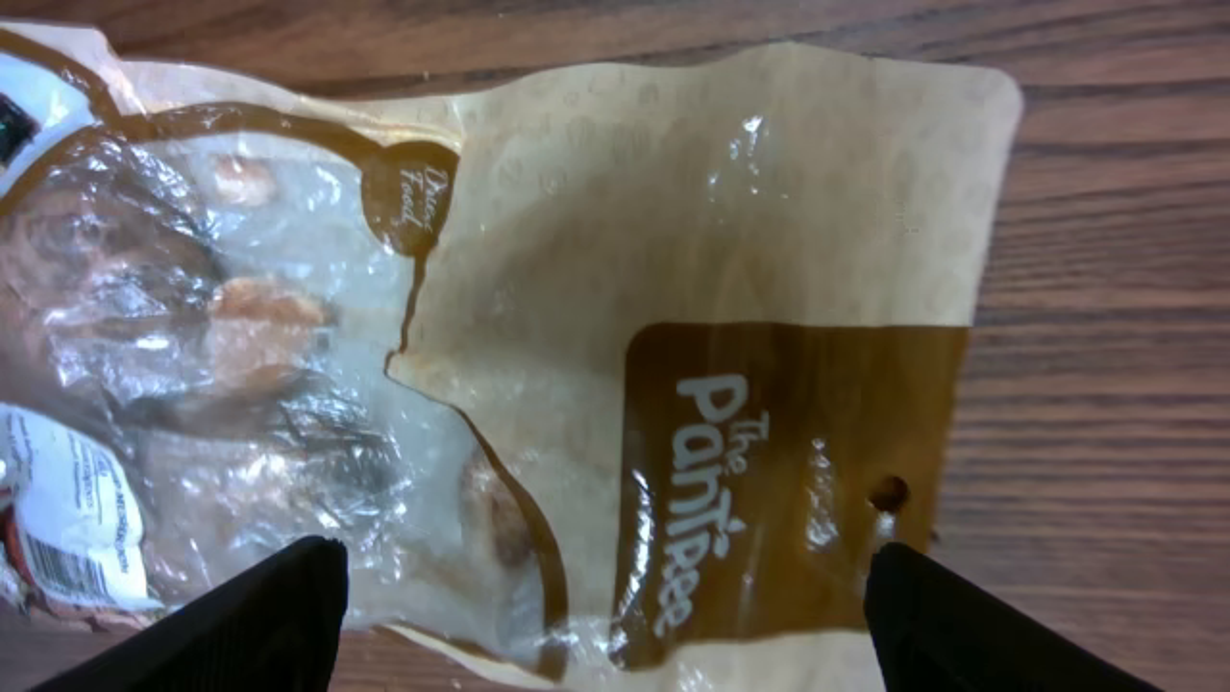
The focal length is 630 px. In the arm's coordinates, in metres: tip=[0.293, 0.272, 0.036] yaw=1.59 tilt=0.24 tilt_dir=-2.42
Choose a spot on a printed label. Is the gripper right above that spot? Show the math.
Printed label: at (79, 516)
Spot straight below the gripper: (626, 509)
Error right in the picture: about -0.123 m
Error up in the picture: about -0.015 m
Picture right, in the arm's axes = (cos(yaw), sin(yaw)) = (cos(1.59), sin(1.59)) = (-0.019, 1.000)
Picture up, in the arm's axes = (-sin(yaw), cos(yaw)) = (-1.000, -0.019)
Move = error right * picture right + error up * picture up = -0.123 * (-0.019, 1.000) + (-0.015) * (-1.000, -0.019) = (0.017, -0.123) m
Target = tip + move = (0.293, 0.272) + (0.017, -0.123) = (0.310, 0.149) m
Length of the move = sqrt(0.017^2 + (-0.123)^2) = 0.124 m
Lined up (within 0.02 m)? 0.124 >= 0.02, so no
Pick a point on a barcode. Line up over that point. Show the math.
Barcode: at (70, 573)
Spot straight below the gripper: (626, 509)
Error right in the picture: about -0.131 m
Error up in the picture: about -0.030 m
Picture right, in the arm's axes = (cos(yaw), sin(yaw)) = (cos(1.59), sin(1.59)) = (-0.019, 1.000)
Picture up, in the arm's axes = (-sin(yaw), cos(yaw)) = (-1.000, -0.019)
Move = error right * picture right + error up * picture up = -0.131 * (-0.019, 1.000) + (-0.030) * (-1.000, -0.019) = (0.032, -0.130) m
Target = tip + move = (0.293, 0.272) + (0.032, -0.130) = (0.325, 0.142) m
Length of the move = sqrt(0.032^2 + (-0.130)^2) = 0.134 m
Lined up before the move (within 0.02 m)? 0.134 >= 0.02, so no
